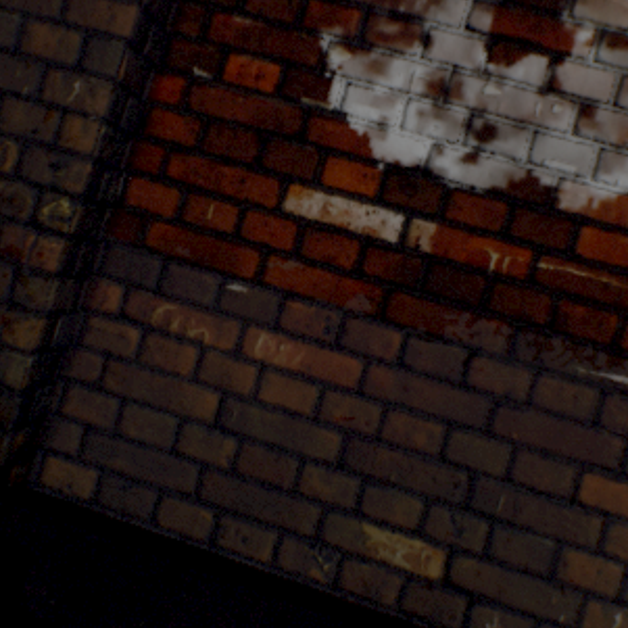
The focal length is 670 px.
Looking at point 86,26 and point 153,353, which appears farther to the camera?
point 153,353

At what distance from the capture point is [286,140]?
5.35 ft

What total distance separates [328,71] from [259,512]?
1.09m

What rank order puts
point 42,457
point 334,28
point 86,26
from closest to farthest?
point 86,26
point 334,28
point 42,457

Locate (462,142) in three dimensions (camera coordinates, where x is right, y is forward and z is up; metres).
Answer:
(0.36, 1.59, 0.42)

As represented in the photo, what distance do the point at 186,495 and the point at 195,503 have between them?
0.03 metres

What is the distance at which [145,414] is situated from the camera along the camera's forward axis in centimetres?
170

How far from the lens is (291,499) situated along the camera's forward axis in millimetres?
1666

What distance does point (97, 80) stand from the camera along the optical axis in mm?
1478

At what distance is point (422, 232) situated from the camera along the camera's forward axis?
161 cm

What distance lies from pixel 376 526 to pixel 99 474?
0.70m

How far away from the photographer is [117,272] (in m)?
1.69

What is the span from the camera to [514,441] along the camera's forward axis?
5.26 feet

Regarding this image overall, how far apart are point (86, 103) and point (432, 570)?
1.35 metres

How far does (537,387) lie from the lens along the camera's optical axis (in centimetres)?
159

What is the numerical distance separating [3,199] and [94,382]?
502 millimetres

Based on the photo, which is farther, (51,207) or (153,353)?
(153,353)

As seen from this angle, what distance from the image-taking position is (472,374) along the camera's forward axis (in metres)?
1.61

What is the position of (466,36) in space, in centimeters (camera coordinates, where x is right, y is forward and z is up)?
(37, 157, 68)

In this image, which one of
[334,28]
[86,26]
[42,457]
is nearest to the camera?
[86,26]

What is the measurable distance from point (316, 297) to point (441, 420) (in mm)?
418

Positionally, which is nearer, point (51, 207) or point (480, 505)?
point (51, 207)

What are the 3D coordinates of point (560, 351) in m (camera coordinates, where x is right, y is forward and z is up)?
(0.58, 1.58, -0.08)
